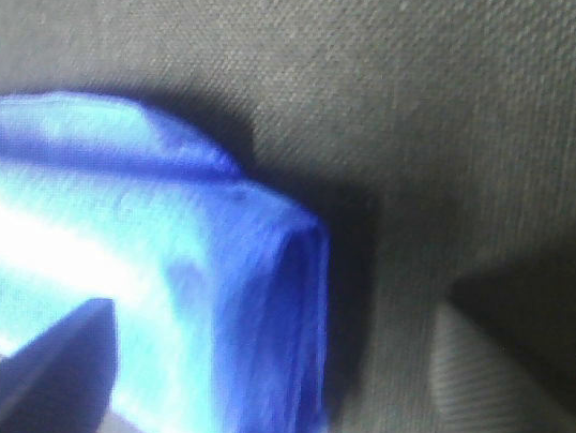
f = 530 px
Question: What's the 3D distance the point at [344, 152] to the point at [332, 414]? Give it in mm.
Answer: Just about 69 millimeters.

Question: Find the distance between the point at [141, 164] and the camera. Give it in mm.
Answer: Roughly 141 millimeters.

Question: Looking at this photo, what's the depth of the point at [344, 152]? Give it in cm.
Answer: Estimated at 12.3 centimeters.

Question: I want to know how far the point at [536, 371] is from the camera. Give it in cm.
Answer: Around 8.8 centimeters.

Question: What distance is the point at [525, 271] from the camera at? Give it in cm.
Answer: It's about 11.0 centimeters away.

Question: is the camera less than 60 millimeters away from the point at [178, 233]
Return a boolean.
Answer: False

